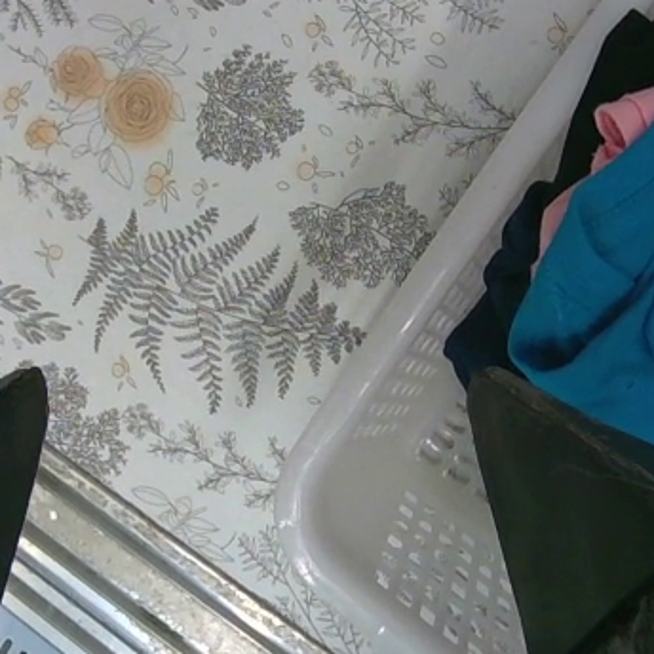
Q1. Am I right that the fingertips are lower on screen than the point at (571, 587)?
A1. No.

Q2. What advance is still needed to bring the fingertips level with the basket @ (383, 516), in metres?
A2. Around 0.05 m forward.

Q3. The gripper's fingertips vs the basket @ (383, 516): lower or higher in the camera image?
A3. In the camera image, the gripper's fingertips appear higher than the basket @ (383, 516).

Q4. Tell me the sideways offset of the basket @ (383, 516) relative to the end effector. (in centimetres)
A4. Looks like 5 cm right.

